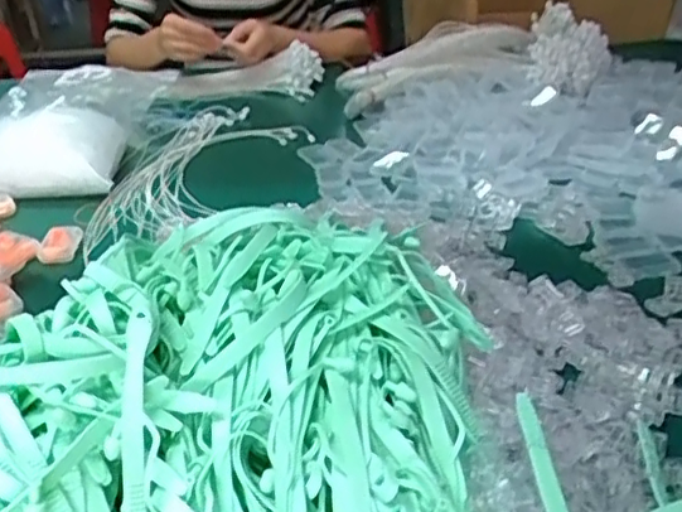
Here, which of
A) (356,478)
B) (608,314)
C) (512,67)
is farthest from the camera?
(512,67)

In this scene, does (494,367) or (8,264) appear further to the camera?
(8,264)

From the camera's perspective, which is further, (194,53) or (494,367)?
(194,53)

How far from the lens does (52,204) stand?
875 millimetres

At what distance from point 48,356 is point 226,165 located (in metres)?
0.643

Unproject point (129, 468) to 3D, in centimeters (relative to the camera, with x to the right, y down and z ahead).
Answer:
(-12.1, 12.1, 42.0)

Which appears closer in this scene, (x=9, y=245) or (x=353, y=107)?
(x=9, y=245)

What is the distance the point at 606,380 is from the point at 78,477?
0.365 m

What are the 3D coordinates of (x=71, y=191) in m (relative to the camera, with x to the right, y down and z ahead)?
(-0.325, -0.078, 0.885)

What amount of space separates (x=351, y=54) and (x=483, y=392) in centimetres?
115.3

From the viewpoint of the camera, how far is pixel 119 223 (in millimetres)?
833

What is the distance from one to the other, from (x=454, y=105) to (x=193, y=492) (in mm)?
749

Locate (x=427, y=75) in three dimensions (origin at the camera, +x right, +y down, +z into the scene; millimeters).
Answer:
(138, -286, 1168)

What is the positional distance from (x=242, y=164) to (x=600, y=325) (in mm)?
608

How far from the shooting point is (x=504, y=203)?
0.818 metres

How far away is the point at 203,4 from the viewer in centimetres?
155.5

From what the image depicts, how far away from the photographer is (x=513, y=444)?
0.478m

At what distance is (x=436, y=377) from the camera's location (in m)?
0.476

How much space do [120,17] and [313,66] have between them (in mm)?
417

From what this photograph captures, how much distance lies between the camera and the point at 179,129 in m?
1.129

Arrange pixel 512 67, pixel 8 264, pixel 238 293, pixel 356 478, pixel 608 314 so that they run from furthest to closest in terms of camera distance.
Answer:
pixel 512 67
pixel 8 264
pixel 608 314
pixel 238 293
pixel 356 478

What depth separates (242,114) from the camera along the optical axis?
1.164 meters

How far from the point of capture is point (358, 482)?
16.59 inches
